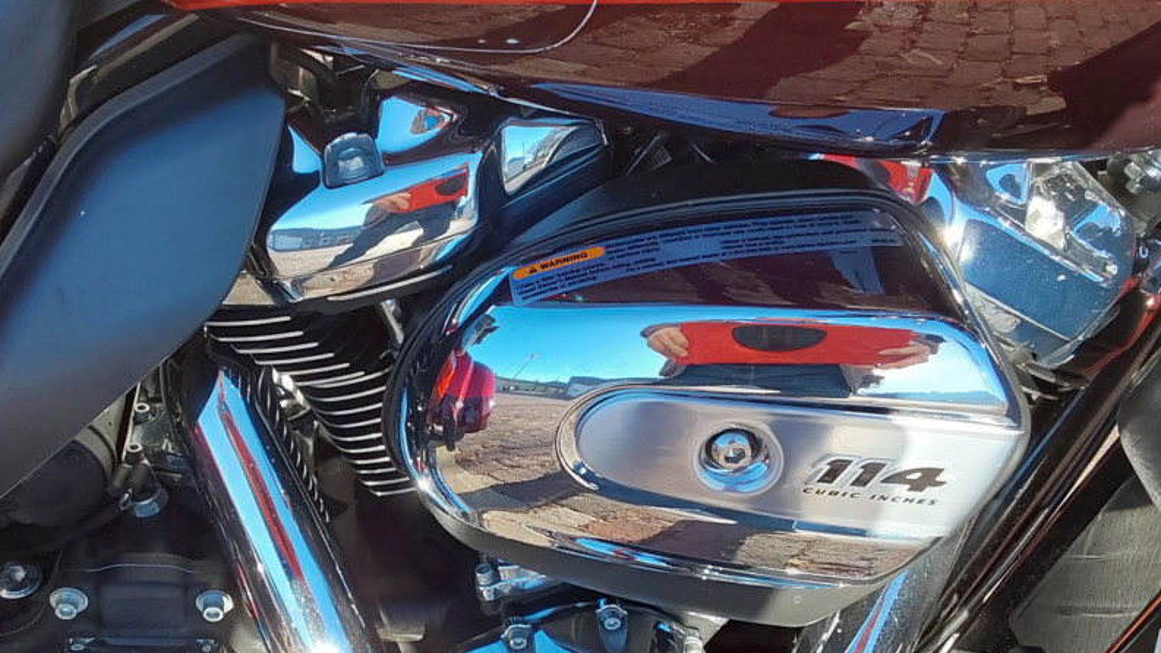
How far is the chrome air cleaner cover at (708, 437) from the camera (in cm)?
59.7
